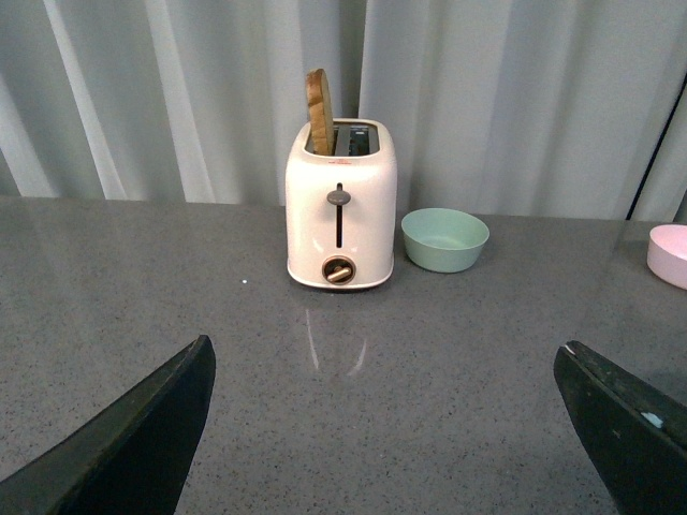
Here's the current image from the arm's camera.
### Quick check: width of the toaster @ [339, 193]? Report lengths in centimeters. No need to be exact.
around 12cm

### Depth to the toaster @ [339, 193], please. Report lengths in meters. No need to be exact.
around 0.44m

